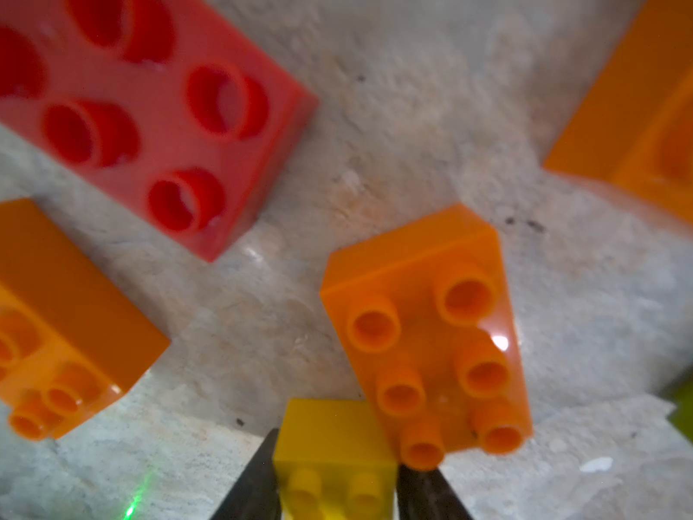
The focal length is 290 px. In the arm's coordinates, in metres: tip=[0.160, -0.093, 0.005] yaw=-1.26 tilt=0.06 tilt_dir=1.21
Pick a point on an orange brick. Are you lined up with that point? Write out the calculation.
Orange brick: at (428, 333)
Where the gripper would land: (341, 436)
Error right in the picture ~ 0.017 m
Error up in the picture ~ 0.054 m
Picture right, in the arm's axes = (cos(yaw), sin(yaw)) = (cos(-1.26), sin(-1.26)) = (0.306, -0.952)
Picture up, in the arm's axes = (-sin(yaw), cos(yaw)) = (0.952, 0.306)
Move = error right * picture right + error up * picture up = 0.017 * (0.306, -0.952) + 0.054 * (0.952, 0.306) = (0.057, 0.000) m
Target = tip + move = (0.160, -0.093) + (0.057, 0.000) = (0.217, -0.093) m
Length of the move = sqrt(0.057**2 + 0.000**2) = 0.057 m
Lined up (within 0.02 m)? 0.057 >= 0.02, so no
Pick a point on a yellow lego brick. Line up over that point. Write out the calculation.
Yellow lego brick: at (333, 450)
Where the gripper would land: (341, 436)
Error right in the picture ~ -0.001 m
Error up in the picture ~ 0.017 m, after correcting for the viewing angle (in raw pixels, the point is below the landing spot)
Picture right, in the arm's axes = (cos(yaw), sin(yaw)) = (cos(-1.26), sin(-1.26)) = (0.306, -0.952)
Picture up, in the arm's axes = (-sin(yaw), cos(yaw)) = (0.952, 0.306)
Move = error right * picture right + error up * picture up = -0.001 * (0.306, -0.952) + 0.017 * (0.952, 0.306) = (0.016, 0.006) m
Target = tip + move = (0.160, -0.093) + (0.016, 0.006) = (0.176, -0.087) m
Length of the move = sqrt(0.016**2 + 0.006**2) = 0.017 m
Lined up to begin with (within 0.02 m)? 0.017 < 0.02, so yes
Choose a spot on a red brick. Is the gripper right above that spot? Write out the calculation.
Red brick: at (126, 112)
Where the gripper would land: (341, 436)
Error right in the picture ~ -0.030 m
Error up in the picture ~ 0.089 m
Picture right, in the arm's axes = (cos(yaw), sin(yaw)) = (cos(-1.26), sin(-1.26)) = (0.306, -0.952)
Picture up, in the arm's axes = (-sin(yaw), cos(yaw)) = (0.952, 0.306)
Move = error right * picture right + error up * picture up = -0.030 * (0.306, -0.952) + 0.089 * (0.952, 0.306) = (0.076, 0.056) m
Target = tip + move = (0.160, -0.093) + (0.076, 0.056) = (0.236, -0.037) m
Length of the move = sqrt(0.076**2 + 0.056**2) = 0.094 m
Lined up (within 0.02 m)? 0.094 >= 0.02, so no
